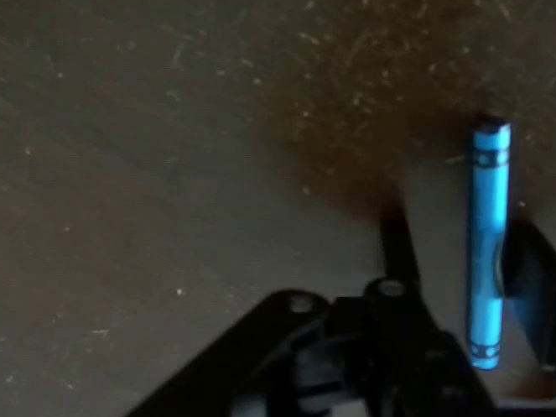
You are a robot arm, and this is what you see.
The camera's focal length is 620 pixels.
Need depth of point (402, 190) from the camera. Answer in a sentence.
The depth is 6.3 inches.

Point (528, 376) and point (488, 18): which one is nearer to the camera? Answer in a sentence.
Point (488, 18) is nearer.

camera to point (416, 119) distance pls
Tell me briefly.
Roughly 5.9 inches.

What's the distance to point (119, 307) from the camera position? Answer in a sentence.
It's roughly 7.3 inches from the lens.

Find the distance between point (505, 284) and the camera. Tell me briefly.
Around 6.4 inches.

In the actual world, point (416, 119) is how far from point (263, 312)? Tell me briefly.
Around 2.6 inches.

